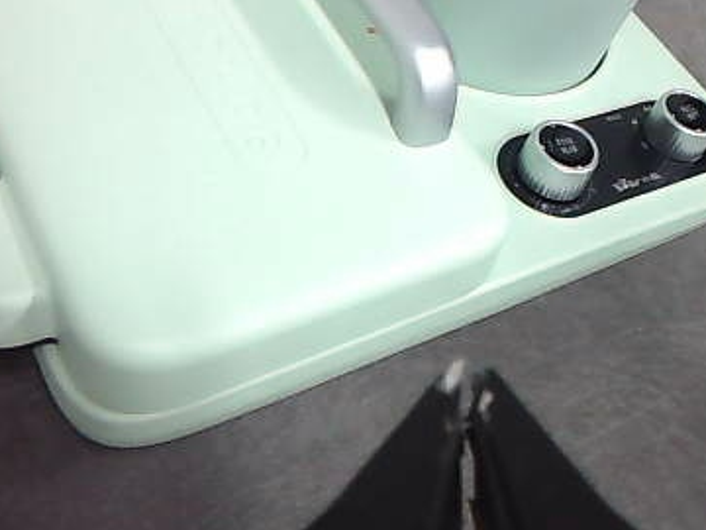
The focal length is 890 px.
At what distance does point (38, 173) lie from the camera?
0.997 feet

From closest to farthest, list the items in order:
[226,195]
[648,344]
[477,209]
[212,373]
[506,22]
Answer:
[212,373] → [226,195] → [477,209] → [506,22] → [648,344]

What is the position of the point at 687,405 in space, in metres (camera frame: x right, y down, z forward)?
(0.156, 0.066, 0.409)

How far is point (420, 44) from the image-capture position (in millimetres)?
322

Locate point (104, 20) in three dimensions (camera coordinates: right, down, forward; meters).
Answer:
(-0.094, -0.093, 0.349)

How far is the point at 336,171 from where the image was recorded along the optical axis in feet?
1.078

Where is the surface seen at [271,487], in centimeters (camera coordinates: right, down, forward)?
(-3.0, 8.3, 35.0)

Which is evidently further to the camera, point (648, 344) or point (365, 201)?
point (648, 344)

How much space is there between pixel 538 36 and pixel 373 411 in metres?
0.182

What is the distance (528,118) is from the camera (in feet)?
1.365

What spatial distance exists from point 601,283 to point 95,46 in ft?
0.847

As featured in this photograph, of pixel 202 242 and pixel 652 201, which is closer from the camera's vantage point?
pixel 202 242

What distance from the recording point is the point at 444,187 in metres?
0.336

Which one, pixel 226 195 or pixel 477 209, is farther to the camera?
pixel 477 209

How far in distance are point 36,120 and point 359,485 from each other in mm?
257

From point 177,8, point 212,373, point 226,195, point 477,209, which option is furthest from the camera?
point 177,8

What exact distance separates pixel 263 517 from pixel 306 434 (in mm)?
36

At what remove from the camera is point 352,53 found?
36.4 centimetres

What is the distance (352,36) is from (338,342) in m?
0.129

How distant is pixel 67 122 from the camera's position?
31.7 centimetres

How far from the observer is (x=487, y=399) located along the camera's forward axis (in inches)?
4.40

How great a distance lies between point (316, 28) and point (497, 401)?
29.0 cm

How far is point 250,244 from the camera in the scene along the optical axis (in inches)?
11.95
